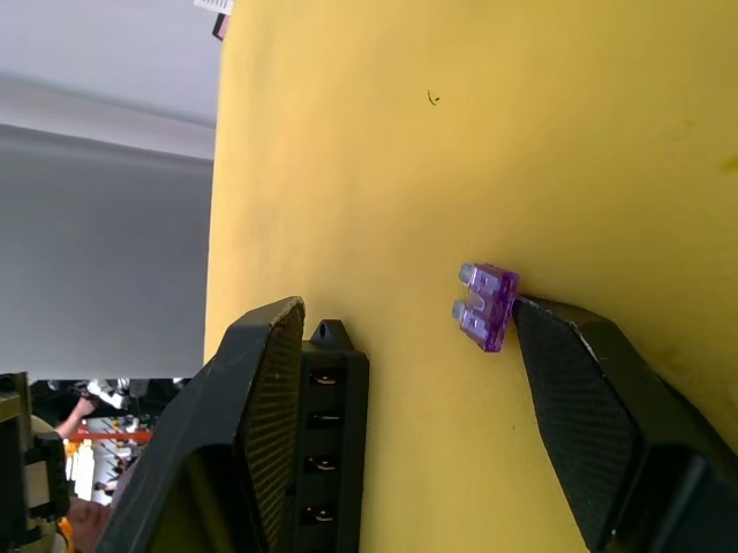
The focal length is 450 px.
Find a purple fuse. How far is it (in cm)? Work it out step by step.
Position in the image: (489, 304)
Opposite edges: (473, 338), (493, 265)
Size in the image = sqrt((493 - 473)**2 + (338 - 265)**2) = 76 px
Real size ~ 1.6 cm
Distance from the camera = focal length * real size / size in the image = 450 * 1.6 / 76 = 9.5 cm
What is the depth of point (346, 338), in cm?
16.2
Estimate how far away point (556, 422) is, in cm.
8.1
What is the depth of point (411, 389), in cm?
12.8
